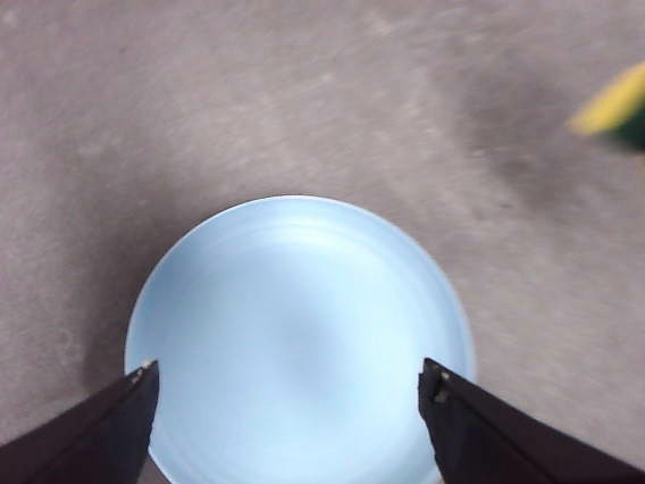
State the distance between the gripper fingertips and the plate seen at column 290, row 318. I need it in mm. Number only. -> 193
